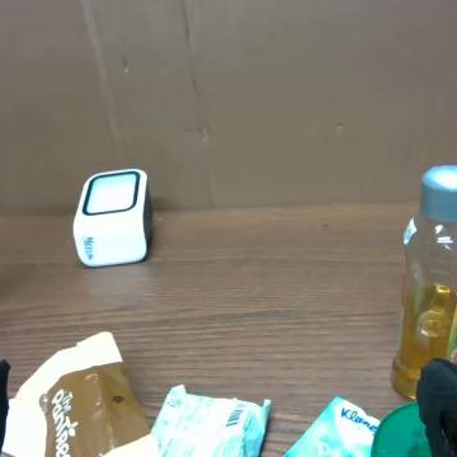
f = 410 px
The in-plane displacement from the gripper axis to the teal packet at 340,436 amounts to 7.1 cm to the right and 14.5 cm down.
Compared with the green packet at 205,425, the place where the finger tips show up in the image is higher.
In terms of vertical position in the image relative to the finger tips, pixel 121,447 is further down.
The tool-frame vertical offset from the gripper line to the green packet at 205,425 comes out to 16.1 cm down.
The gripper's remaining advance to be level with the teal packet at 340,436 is 10.0 cm.
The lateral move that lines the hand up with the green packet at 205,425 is 1.2 cm to the left.
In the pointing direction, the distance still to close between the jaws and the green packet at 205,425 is 12.0 cm.
